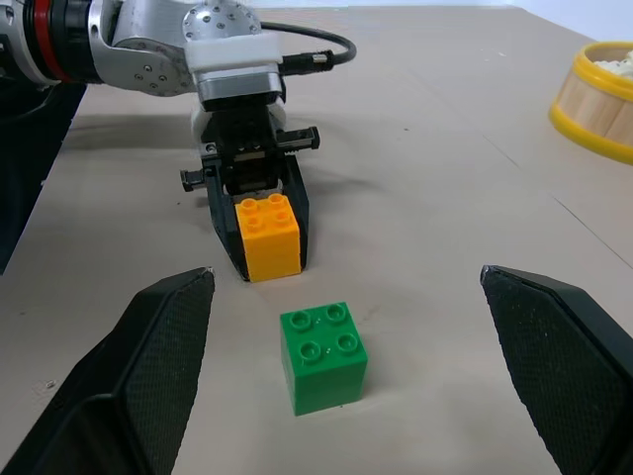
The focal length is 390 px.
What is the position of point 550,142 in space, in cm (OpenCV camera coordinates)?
(23.0, -9.2, 37.4)

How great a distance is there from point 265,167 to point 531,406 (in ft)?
0.663

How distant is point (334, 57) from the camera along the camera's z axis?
9.09 inches

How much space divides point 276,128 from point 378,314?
13.1 centimetres

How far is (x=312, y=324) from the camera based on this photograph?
0.168m

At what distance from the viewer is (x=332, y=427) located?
0.549 feet

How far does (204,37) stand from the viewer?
0.240 meters

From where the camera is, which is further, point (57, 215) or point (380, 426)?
point (57, 215)

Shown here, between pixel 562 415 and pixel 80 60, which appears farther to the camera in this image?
pixel 80 60

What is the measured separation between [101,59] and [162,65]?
0.039 meters

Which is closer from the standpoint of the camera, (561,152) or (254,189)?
(254,189)

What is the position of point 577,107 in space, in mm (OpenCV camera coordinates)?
(263, -129, 384)

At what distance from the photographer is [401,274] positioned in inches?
9.26

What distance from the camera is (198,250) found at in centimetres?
24.5

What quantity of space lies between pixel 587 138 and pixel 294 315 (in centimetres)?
37.1

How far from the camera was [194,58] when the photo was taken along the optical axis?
0.191 meters

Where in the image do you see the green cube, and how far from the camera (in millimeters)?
(323,355), 159 millimeters

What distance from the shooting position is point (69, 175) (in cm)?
29.6
